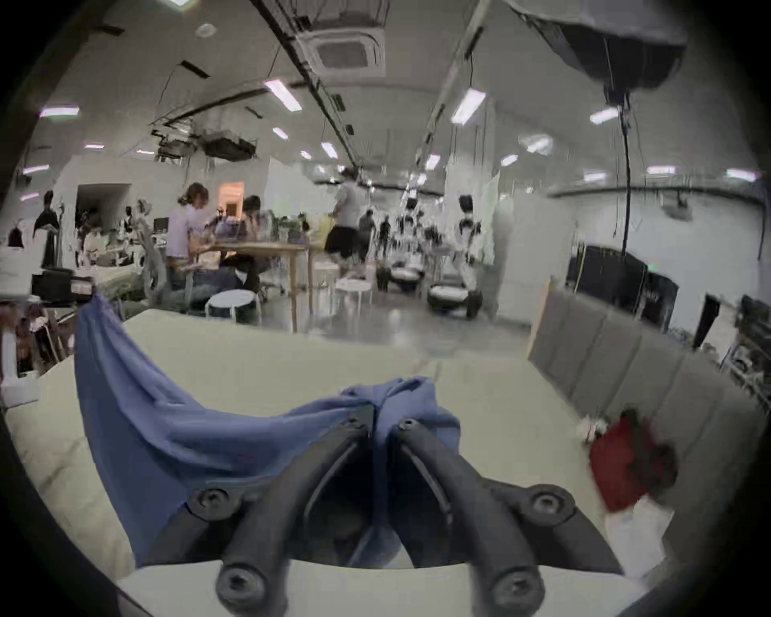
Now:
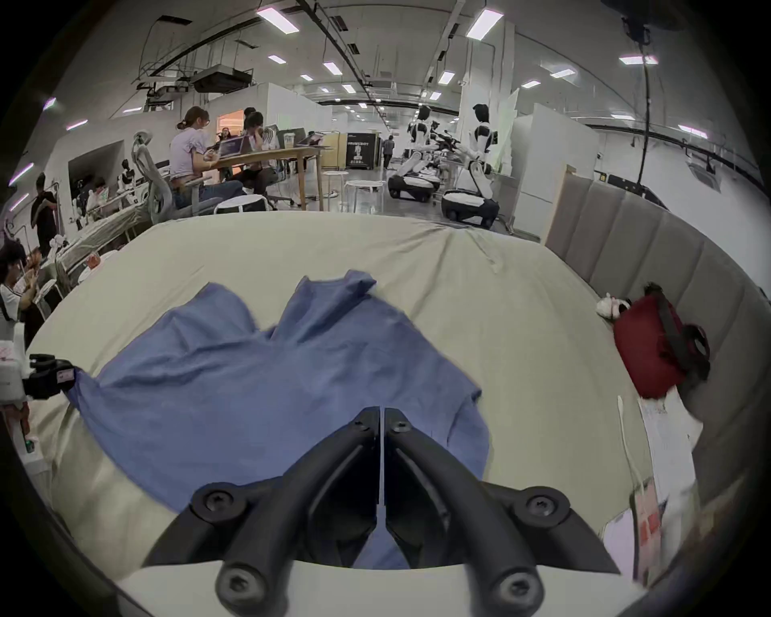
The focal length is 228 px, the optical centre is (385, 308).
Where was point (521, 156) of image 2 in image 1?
[503, 239]
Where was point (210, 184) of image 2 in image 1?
[204, 268]
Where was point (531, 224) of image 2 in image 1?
[515, 312]
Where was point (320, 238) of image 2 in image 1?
[313, 385]
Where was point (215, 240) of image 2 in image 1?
[211, 368]
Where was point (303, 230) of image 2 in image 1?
[296, 370]
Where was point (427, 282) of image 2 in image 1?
hidden
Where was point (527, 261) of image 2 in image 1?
[509, 391]
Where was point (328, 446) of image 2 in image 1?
on the gripper
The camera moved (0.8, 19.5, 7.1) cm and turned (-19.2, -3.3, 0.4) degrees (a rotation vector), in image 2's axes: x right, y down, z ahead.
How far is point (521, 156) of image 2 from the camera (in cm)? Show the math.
Same point in image 1: (503, 239)
Lens distortion: too large to triangulate
Depth ≈ 212.9 cm
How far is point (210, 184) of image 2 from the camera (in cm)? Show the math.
Same point in image 1: (204, 268)
Lens distortion: too large to triangulate
Depth ≈ 121.8 cm
